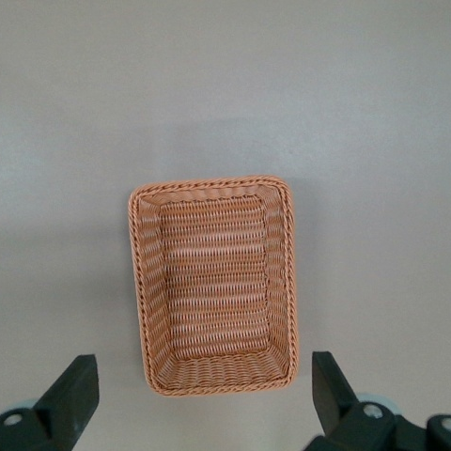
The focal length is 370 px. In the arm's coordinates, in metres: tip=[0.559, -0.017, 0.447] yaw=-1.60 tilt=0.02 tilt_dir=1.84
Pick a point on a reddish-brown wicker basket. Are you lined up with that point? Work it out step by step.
Reddish-brown wicker basket: at (213, 240)
Spot straight below the gripper: (225, 230)
Offset right in the image ≈ -0.019 m
Offset up in the image ≈ -0.015 m
Image right, in the arm's axes = (cos(yaw), sin(yaw)) = (cos(-1.60), sin(-1.60)) = (-0.029, -1.000)
Image up, in the arm's axes = (-sin(yaw), cos(yaw)) = (1.000, -0.029)
Move = offset right × image right + offset up × image up = -0.019 × (-0.029, -1.000) + (-0.015) × (1.000, -0.029) = (-0.014, 0.019) m
New position = tip + move = (0.559, -0.017) + (-0.014, 0.019) = (0.545, 0.002) m
Distance to move = √((-0.014)² + 0.019²) = 0.024 m
Lined up (within 0.02 m)? 0.024 ≥ 0.02, so no
